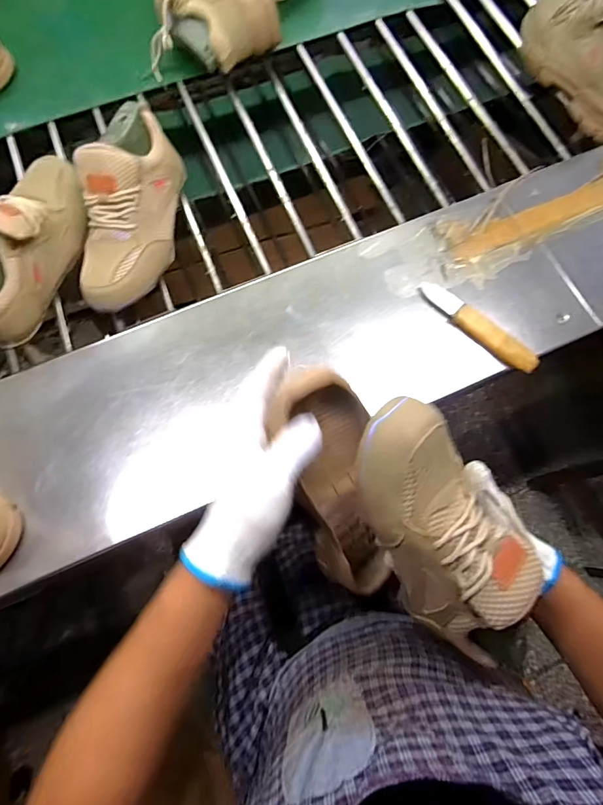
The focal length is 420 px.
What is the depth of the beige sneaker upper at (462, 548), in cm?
33.3
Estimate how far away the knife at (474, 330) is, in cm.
51.1
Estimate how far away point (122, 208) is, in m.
0.487
